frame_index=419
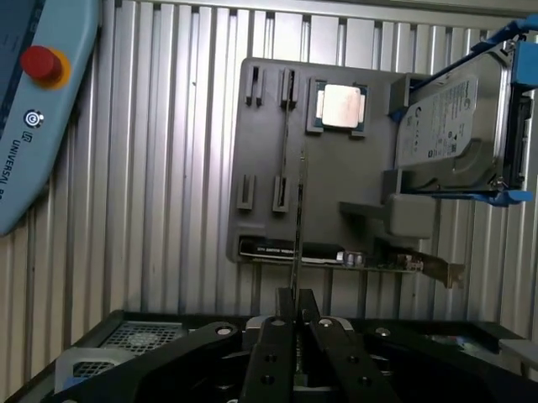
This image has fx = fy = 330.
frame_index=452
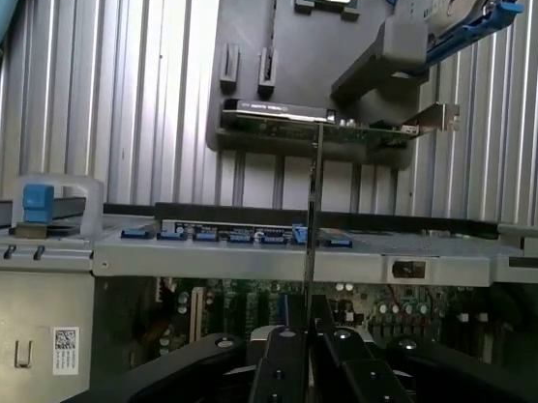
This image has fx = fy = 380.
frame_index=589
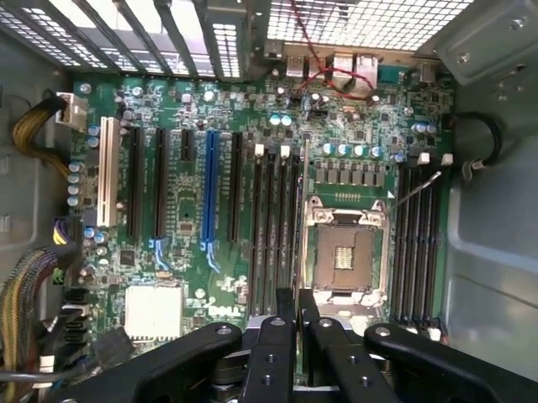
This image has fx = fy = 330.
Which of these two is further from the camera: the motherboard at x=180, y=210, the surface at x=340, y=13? the motherboard at x=180, y=210
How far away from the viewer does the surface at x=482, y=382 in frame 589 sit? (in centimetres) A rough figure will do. about 8 cm
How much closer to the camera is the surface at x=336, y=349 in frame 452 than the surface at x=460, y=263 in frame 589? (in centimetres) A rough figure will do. 17 cm
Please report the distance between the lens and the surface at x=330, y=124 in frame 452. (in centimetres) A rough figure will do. about 30 cm
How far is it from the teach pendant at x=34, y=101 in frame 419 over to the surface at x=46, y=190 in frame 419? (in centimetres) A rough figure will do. about 9 cm
